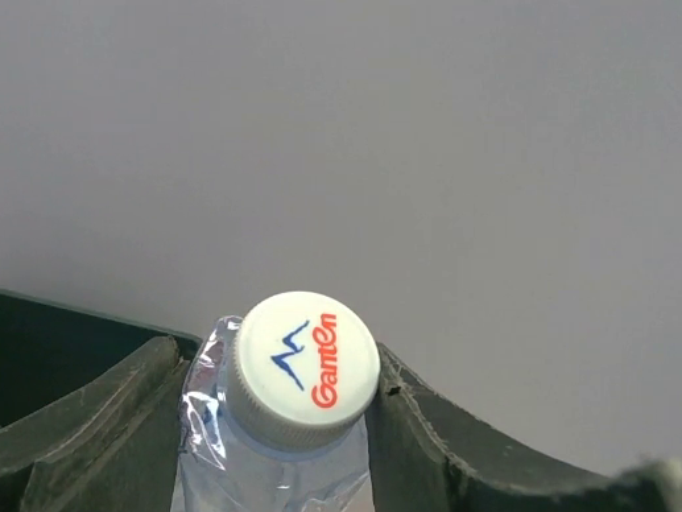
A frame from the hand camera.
Which is closest to the camera between the spot at pixel (x=86, y=132) and the spot at pixel (x=611, y=351)?
the spot at pixel (x=86, y=132)

how far away is the spot at pixel (x=318, y=188) from the camera in this shot
In inches, please.
25.2 inches

Check whether the distance from the camera to the spot at pixel (x=403, y=396) exceeds 2.1 inches.
yes

What's the distance from my viewpoint to the spot at pixel (x=152, y=193), in inches?
24.9 inches

What's the range from the camera to the spot at pixel (x=335, y=312), in inches?
4.7 inches

